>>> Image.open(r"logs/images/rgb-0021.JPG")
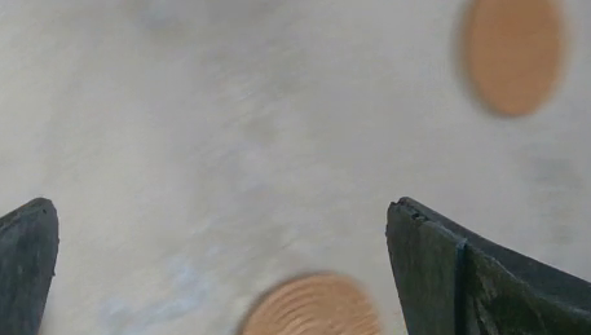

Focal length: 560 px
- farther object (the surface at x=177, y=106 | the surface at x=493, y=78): The surface at x=493, y=78
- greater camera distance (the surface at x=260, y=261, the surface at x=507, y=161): The surface at x=507, y=161
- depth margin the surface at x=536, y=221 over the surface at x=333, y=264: 0.080 metres
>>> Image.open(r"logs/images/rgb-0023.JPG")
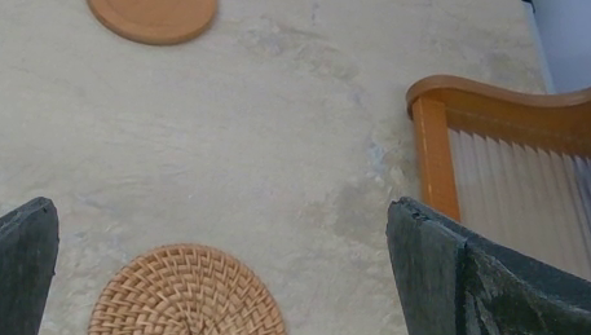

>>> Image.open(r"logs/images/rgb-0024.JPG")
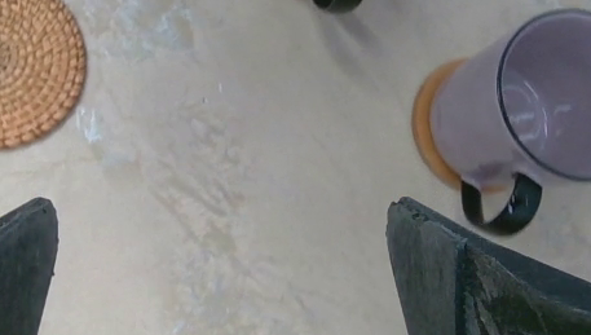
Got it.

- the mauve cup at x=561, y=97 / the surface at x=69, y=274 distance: 0.315 metres
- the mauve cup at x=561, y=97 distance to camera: 0.363 metres
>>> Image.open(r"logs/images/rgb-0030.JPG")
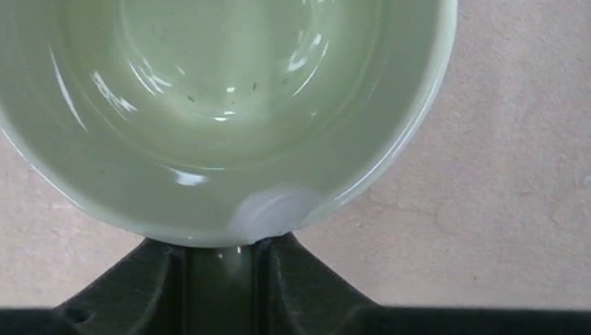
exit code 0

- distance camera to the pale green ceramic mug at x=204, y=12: 0.173 metres
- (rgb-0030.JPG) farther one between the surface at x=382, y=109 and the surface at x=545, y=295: The surface at x=545, y=295
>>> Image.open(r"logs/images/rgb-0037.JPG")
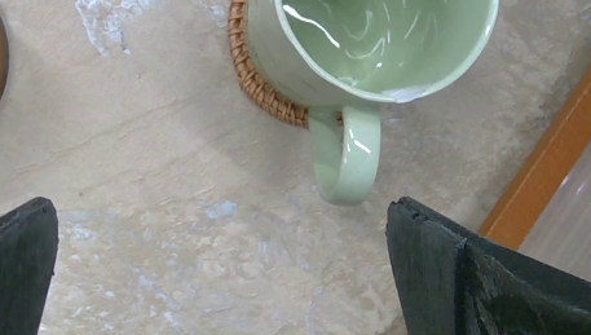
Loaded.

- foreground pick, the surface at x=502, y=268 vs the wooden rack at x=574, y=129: The surface at x=502, y=268
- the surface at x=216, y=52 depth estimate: 0.286 metres
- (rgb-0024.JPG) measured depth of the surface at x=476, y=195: 0.349 metres
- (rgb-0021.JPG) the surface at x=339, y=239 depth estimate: 0.332 metres
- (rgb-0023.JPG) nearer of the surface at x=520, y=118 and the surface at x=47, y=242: The surface at x=47, y=242
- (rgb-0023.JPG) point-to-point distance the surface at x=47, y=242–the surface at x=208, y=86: 0.234 metres
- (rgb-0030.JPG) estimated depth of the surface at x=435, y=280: 0.207 metres
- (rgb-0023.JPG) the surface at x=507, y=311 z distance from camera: 0.092 metres
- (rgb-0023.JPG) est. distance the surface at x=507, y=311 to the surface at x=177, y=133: 0.265 metres
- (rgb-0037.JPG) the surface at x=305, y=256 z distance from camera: 0.300 metres
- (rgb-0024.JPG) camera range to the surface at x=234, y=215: 0.343 metres
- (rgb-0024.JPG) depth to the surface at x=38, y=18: 0.320 metres
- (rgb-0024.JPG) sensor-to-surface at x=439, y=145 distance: 0.364 metres
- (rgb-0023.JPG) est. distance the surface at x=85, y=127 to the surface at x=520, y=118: 0.284 metres
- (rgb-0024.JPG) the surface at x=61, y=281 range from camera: 0.313 metres
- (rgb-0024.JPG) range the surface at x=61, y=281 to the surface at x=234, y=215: 0.109 metres
